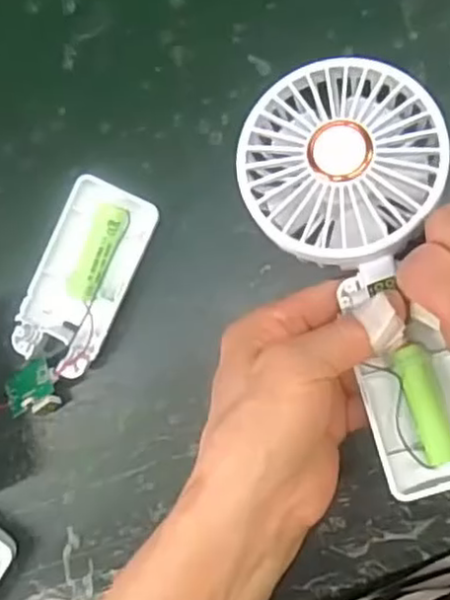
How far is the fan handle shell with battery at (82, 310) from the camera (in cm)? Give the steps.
Edges: (120, 187), (18, 416)
Actual size ≈ 12.4 cm
Size in pixels = sqrt((120 - 18)^2 + (416 - 187)^2) = 251 px
Focal length ≈ 690 px
Distance from the camera = focal length * actual size / size in pixels = 690 * 12.4 / 251 = 34.1 cm
